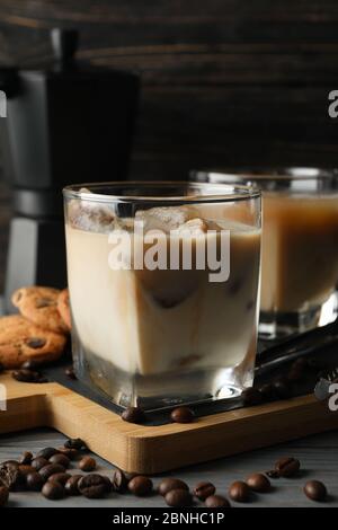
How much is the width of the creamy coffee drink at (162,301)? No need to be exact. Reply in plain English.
The creamy coffee drink at (162,301): about 9 cm.
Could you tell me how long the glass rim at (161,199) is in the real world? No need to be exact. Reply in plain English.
9 cm, roughly.
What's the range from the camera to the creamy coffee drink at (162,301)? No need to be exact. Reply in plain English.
Close to 54 cm.
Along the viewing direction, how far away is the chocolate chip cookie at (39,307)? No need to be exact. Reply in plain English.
66 cm, roughly.
